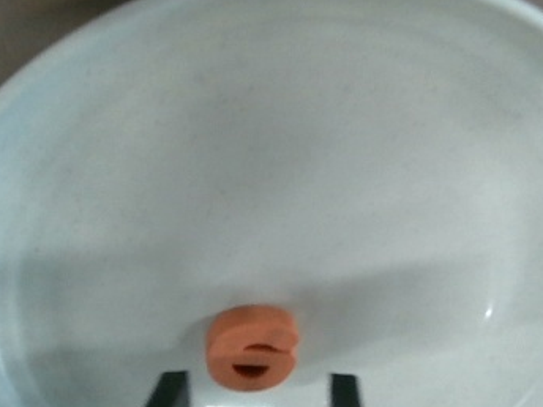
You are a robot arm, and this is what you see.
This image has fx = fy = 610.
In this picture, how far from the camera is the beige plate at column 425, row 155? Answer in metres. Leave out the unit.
0.157
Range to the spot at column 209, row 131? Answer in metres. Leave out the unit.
0.147
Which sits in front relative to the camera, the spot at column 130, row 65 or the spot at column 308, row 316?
spot at column 130, row 65
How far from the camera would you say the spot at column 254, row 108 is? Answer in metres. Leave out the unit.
0.145
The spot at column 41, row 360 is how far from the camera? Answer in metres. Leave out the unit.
0.169
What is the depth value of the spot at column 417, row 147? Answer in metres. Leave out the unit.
0.155
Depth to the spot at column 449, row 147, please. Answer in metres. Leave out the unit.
0.156
